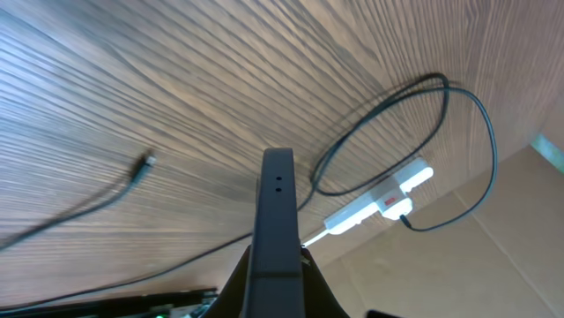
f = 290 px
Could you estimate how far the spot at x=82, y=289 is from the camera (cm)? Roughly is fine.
36 cm.
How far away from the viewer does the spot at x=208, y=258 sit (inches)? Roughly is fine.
18 in.
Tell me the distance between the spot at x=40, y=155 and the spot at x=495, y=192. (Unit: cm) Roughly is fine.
90 cm.
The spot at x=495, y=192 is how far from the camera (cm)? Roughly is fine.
73 cm.
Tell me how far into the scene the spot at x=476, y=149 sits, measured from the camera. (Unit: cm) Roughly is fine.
57 cm.
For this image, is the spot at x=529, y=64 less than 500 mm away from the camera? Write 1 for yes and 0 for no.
1
